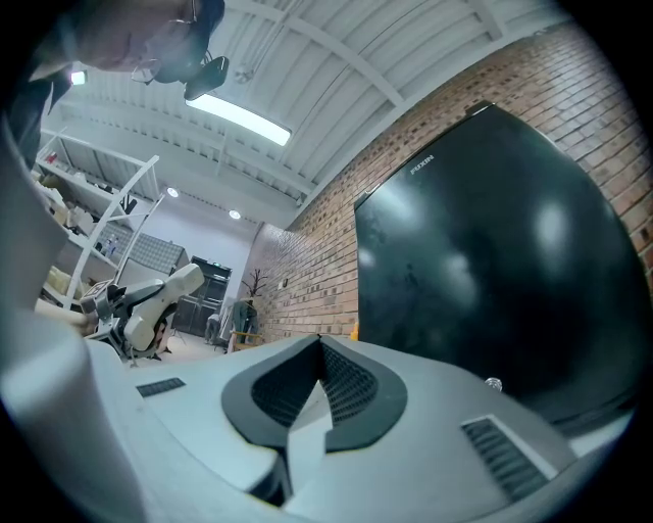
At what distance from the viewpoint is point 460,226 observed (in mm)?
164

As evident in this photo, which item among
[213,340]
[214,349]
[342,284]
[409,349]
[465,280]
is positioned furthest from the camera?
[213,340]

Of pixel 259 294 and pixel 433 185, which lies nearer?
pixel 433 185

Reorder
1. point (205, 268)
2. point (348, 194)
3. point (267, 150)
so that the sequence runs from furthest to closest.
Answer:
point (205, 268), point (267, 150), point (348, 194)

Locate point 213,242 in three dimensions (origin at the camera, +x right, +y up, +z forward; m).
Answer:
(-3.422, 0.517, 4.015)

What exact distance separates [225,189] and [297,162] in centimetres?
108.0

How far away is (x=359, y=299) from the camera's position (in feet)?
0.971

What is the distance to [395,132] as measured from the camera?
0.975 m

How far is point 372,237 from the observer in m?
0.314

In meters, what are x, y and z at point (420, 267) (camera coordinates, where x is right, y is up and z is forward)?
(0.134, -0.011, 0.201)

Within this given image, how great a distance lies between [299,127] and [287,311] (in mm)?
2013

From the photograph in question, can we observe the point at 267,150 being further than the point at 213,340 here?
No

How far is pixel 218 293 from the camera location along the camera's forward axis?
4.214m

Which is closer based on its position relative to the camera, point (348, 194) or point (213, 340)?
point (348, 194)

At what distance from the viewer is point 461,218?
164mm

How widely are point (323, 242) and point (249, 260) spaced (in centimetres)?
393.7

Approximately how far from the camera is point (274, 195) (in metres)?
2.193

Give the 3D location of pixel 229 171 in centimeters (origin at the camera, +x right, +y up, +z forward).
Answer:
(-143.4, 129.3, 184.2)

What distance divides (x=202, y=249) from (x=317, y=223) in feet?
14.014

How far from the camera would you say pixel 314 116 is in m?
1.328

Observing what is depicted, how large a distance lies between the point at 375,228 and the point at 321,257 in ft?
3.075

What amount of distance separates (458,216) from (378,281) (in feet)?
0.541

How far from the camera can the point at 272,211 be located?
220.5 centimetres
